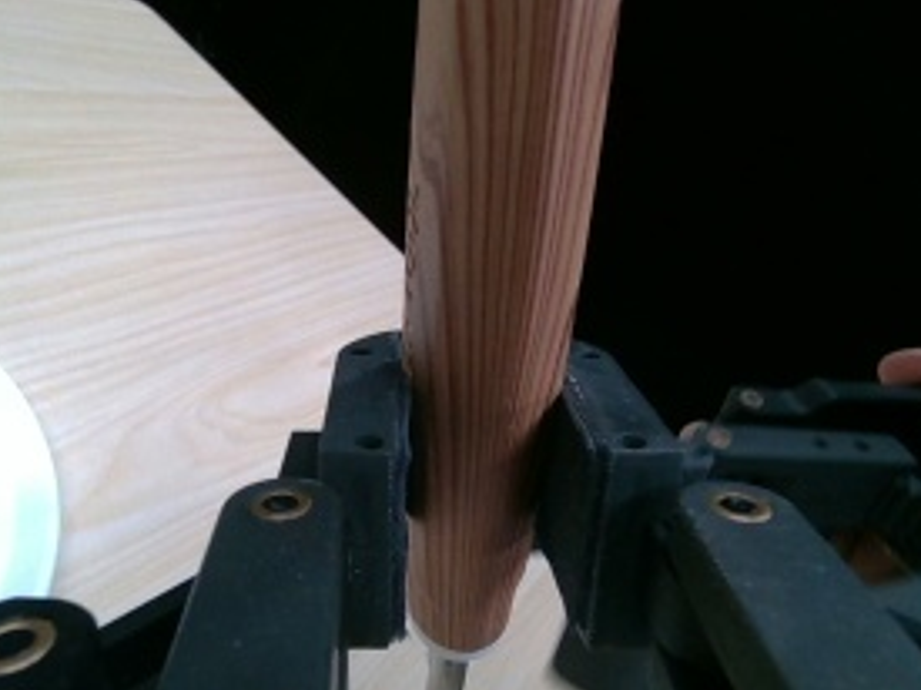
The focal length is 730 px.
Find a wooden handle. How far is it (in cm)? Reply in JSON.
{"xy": [490, 316], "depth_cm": 8.5}
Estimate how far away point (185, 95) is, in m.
0.481
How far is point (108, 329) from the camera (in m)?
0.311
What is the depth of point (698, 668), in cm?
7.5
